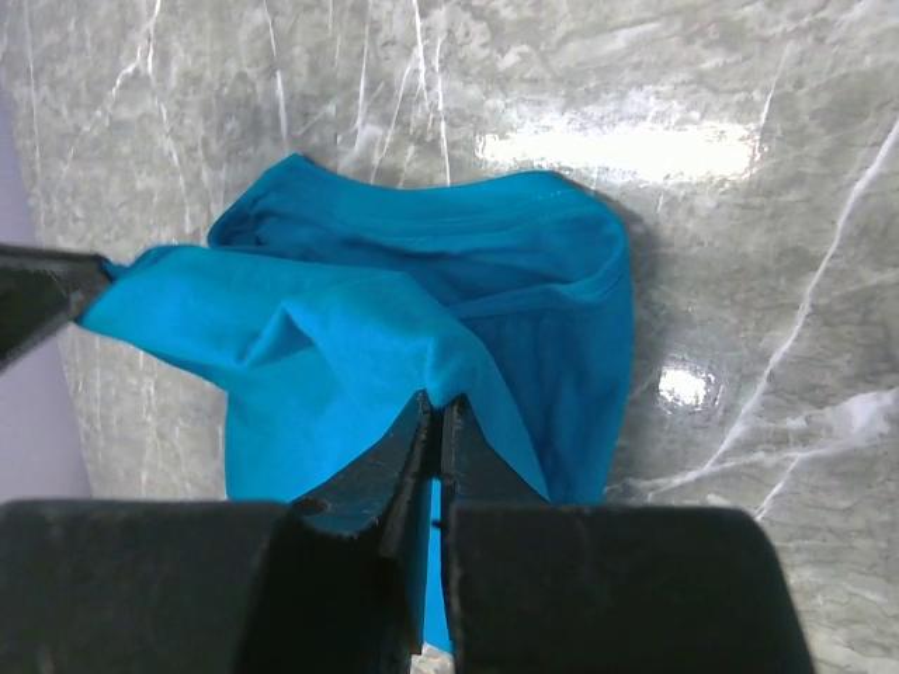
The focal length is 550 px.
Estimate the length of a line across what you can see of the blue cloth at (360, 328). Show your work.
Real size: about 22.1 cm
Edges: (83, 325), (632, 331)
Apparent size = sqrt((632 - 83)^2 + (331 - 325)^2) = 549 px
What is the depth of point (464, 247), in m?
0.23
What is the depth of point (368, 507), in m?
0.07
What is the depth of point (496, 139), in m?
0.21
